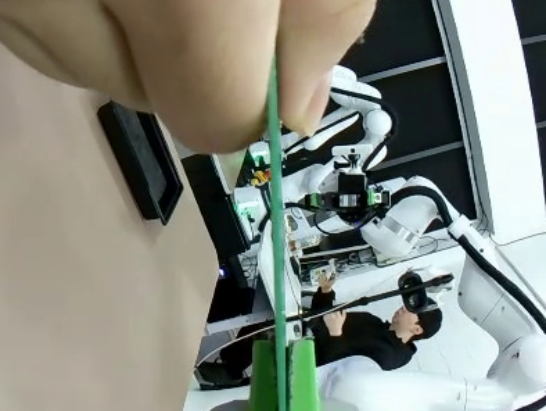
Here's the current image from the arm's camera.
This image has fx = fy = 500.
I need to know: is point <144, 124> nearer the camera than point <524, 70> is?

yes

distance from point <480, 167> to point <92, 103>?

approx. 4.57 metres

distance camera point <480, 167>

approx. 4.58 metres

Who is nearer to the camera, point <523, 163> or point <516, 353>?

point <516, 353>

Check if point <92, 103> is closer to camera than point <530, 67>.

yes

